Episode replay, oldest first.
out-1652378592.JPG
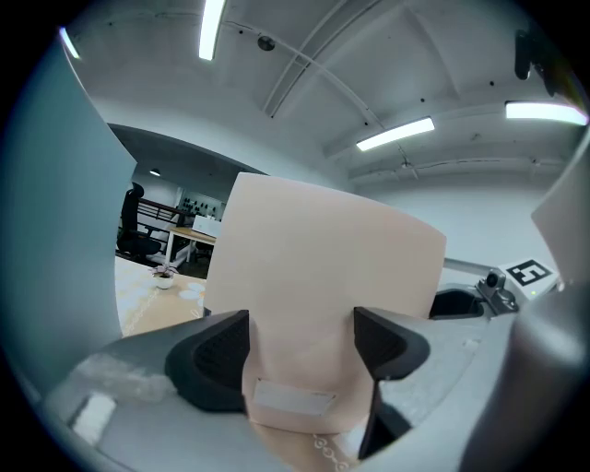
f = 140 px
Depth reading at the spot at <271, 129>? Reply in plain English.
Looks like 2.27 metres.

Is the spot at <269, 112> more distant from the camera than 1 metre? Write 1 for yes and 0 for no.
1

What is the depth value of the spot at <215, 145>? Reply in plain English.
1.87 metres or so.

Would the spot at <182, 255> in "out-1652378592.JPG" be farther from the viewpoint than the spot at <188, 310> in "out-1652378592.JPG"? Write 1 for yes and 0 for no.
1

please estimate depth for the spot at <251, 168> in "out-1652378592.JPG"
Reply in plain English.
I'd say 2.27 metres.

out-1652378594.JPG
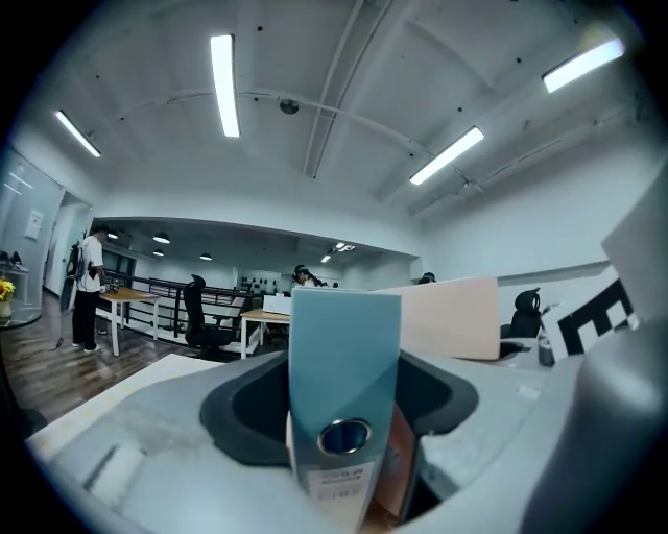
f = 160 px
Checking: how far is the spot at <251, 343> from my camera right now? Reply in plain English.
Roughly 2.36 metres.

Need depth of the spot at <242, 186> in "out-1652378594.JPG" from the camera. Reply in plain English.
Estimated at 2.33 metres.

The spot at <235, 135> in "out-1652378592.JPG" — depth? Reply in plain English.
The spot at <235, 135> in "out-1652378592.JPG" sits about 2.00 metres away.

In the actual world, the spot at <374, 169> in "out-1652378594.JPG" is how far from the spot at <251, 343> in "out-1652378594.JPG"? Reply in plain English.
Looks like 3.80 metres.

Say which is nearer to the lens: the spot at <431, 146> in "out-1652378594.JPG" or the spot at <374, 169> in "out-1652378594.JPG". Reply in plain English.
It looks like the spot at <431, 146> in "out-1652378594.JPG" is nearer.

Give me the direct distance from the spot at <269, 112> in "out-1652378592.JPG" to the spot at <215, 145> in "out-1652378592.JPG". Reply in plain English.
Close to 1.25 metres.

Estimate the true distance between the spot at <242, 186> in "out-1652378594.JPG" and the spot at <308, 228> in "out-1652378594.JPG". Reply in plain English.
Best guess: 1.44 metres.

